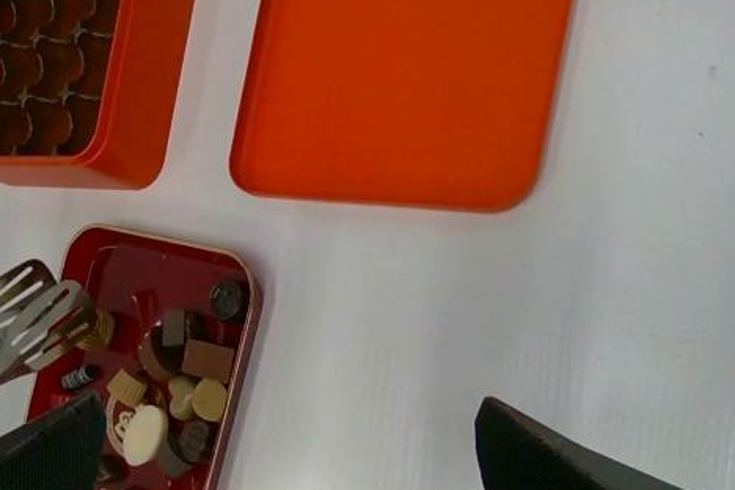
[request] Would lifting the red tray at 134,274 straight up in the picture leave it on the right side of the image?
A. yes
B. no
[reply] B. no
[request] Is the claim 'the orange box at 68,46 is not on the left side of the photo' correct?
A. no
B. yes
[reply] A. no
